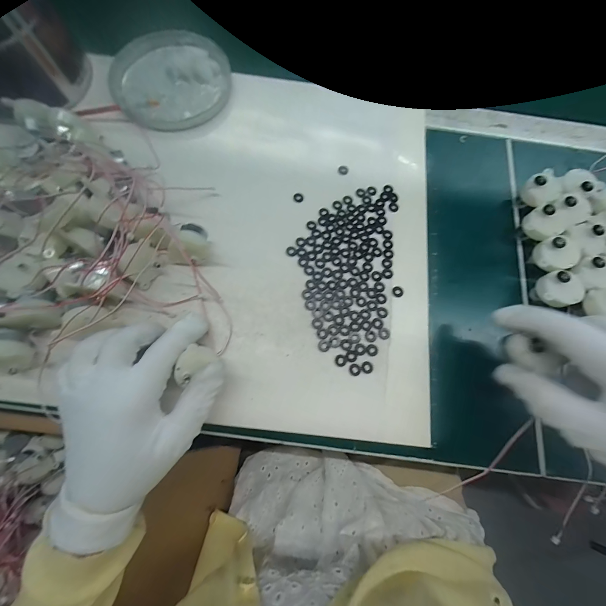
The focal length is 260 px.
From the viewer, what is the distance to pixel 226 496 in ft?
1.09

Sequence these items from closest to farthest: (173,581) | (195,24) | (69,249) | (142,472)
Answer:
(142,472) < (69,249) < (173,581) < (195,24)

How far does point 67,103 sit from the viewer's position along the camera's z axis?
27.8cm

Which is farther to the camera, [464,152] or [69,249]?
[464,152]

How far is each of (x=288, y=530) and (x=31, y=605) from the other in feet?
0.66

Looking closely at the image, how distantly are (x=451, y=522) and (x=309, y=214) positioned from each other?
374mm

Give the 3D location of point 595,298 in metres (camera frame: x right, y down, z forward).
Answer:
(0.259, -0.004, 0.229)

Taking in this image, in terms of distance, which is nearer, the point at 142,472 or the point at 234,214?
the point at 142,472

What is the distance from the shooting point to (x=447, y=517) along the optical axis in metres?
0.29

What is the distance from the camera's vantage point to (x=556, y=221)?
9.68 inches

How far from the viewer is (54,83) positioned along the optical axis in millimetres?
266

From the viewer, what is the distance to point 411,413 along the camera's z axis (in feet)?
0.72

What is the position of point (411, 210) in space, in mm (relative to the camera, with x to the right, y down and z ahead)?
(114, -96, 271)

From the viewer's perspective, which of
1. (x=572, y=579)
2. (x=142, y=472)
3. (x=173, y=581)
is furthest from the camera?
(x=572, y=579)

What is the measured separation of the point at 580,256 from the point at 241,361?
322mm

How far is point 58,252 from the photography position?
0.22m

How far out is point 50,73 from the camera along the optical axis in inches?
10.24

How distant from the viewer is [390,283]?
0.25 meters

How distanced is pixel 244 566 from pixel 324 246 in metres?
0.29

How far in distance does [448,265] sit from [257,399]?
223 mm

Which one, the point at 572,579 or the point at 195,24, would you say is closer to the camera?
the point at 195,24

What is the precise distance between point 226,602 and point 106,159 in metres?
0.37

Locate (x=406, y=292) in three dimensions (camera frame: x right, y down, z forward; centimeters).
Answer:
(9.9, -1.0, 24.8)
